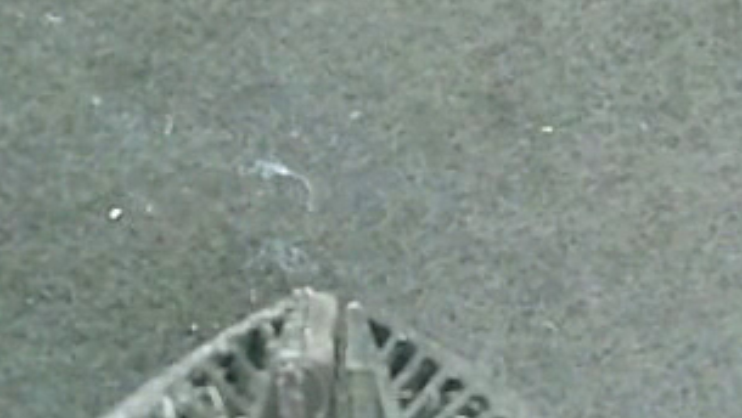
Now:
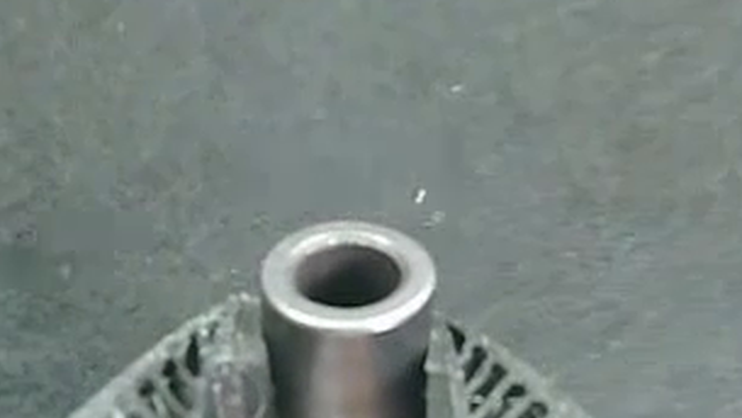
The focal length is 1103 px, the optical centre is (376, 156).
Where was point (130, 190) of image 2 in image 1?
[620, 43]
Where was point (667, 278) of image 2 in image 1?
out of view
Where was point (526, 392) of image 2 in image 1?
on the gripper
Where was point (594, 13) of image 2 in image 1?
out of view
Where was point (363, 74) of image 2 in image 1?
out of view
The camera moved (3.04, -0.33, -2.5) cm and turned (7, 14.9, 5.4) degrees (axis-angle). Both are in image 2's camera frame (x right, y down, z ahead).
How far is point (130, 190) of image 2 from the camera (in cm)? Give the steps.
Same point in image 1: (620, 43)
Lens distortion: small
Without the rotation = (620, 43) rotated by (-7, -14.9, -5.4) degrees = (324, 171)
Disparity in x = 324 − 130 = 194 px
Pixels from centre = 324 − 376 = -52 px
Depth = (focal length × move right − pixels from centre × move ahead) ÷ disparity = (1103 × 3.04 − (-52) × (-2.5)) ÷ 194 = (3353.12 − 130) ÷ 194 = 3223.12 ÷ 194 = 16.6 cm
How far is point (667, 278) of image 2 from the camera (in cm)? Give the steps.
Same point in image 1: out of view, so can't triangulate
Estimated depth ≈ 18.3 cm
